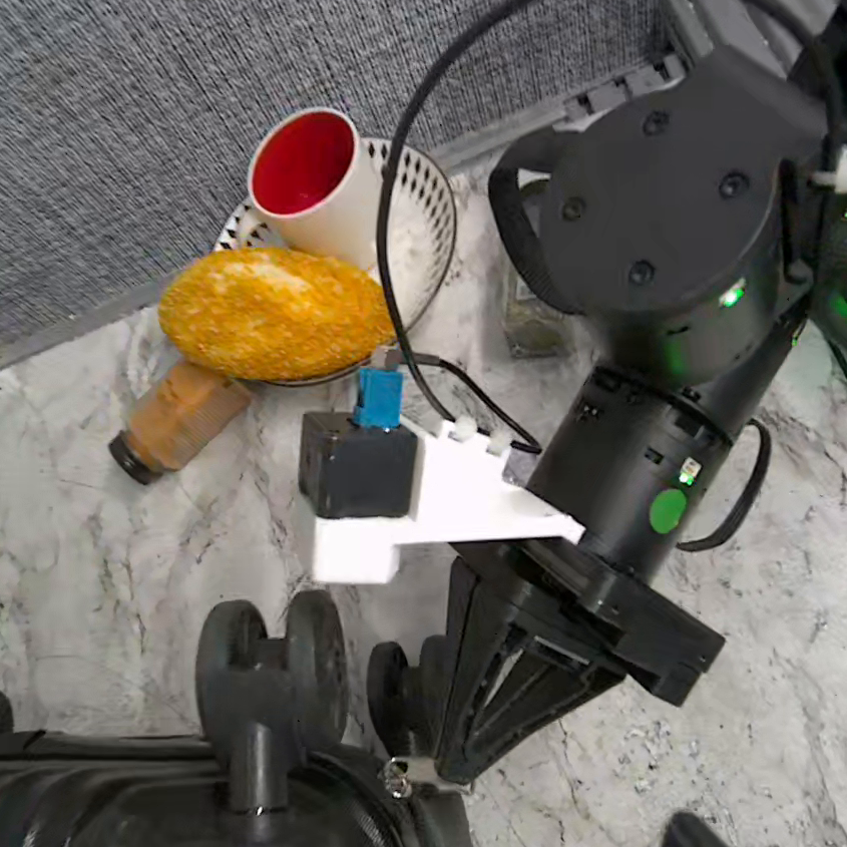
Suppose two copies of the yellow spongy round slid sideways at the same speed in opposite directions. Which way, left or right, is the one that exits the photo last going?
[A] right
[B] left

A

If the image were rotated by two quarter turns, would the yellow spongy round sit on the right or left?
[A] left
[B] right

B

